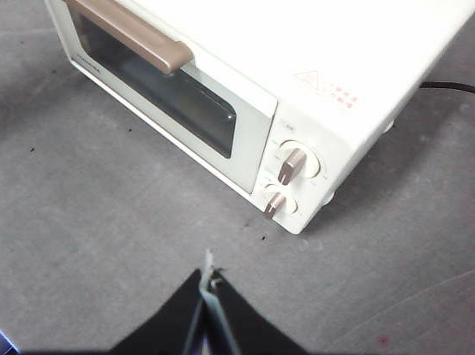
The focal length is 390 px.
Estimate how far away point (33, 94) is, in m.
0.509
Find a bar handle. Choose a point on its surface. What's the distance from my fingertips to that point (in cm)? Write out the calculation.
Where the fingertips would meet: at (207, 278), depth: about 13.4 cm
Bar handle: at (153, 46), depth: about 29.5 cm
Ahead = object depth - fingertip depth = 29.5 - 13.4 = 16.1 cm
Right of the fingertips: about -4.1 cm
Down from the fingertips: about -14.6 cm
Total distance = sqrt(ahead^2 + right^2 + down^2) = sqrt(16.1^2 + (-4.1)^2 + (-14.6)^2) = 22.1 cm
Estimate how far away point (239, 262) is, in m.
0.425
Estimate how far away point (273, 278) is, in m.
0.418
